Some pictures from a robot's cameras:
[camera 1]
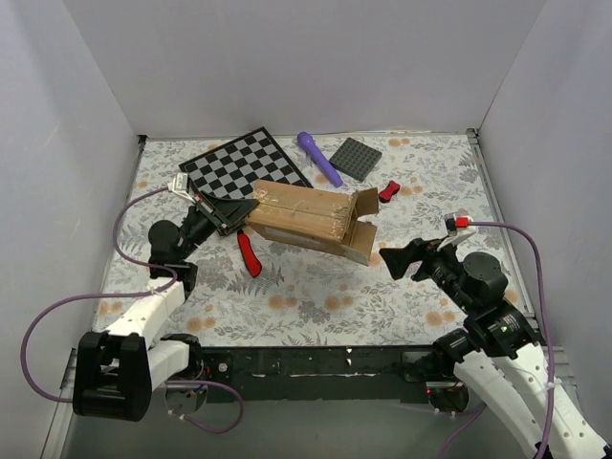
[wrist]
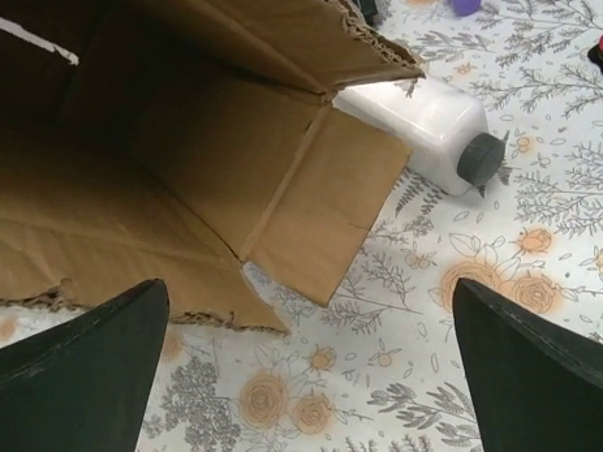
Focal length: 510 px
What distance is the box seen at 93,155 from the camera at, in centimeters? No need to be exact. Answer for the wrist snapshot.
It's 31 cm away.
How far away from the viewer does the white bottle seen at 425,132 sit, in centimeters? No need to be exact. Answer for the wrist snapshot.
It's 34 cm away.
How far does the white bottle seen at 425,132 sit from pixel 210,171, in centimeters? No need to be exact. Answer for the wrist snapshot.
15 cm or so.
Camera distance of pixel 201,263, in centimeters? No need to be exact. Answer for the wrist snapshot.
Maybe 24 cm.
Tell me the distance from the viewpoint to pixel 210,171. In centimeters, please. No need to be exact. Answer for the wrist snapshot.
About 30 cm from the camera.
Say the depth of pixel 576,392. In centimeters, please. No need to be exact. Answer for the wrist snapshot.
Estimated at 8 cm.
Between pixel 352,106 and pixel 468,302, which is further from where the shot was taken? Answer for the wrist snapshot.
Looks like pixel 352,106.
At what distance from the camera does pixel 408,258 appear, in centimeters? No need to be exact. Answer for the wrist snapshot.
That's 38 cm.
